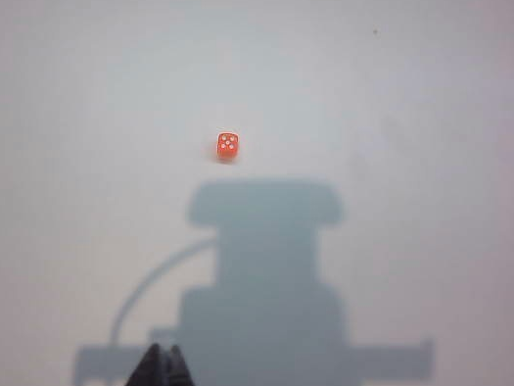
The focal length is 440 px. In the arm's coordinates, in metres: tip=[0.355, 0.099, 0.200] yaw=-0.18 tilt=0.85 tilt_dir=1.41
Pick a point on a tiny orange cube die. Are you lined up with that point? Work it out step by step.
Tiny orange cube die: at (227, 144)
Going straight down, the gripper lands at: (201, 322)
Error right in the picture ~ 0.014 m
Error up in the picture ~ 0.100 m
Picture right, in the arm's axes = (cos(yaw), sin(yaw)) = (cos(-0.18), sin(-0.18)) = (0.984, -0.179)
Picture up, in the arm's axes = (-sin(yaw), cos(yaw)) = (0.179, 0.984)
Move = error right * picture right + error up * picture up = 0.014 * (0.984, -0.179) + 0.100 * (0.179, 0.984) = (0.032, 0.096) m
Target = tip + move = (0.355, 0.099) + (0.032, 0.096) = (0.387, 0.195) m
Length of the move = sqrt(0.032**2 + 0.096**2) = 0.101 m
Lined up (within 0.02 m)? 0.101 >= 0.02, so no
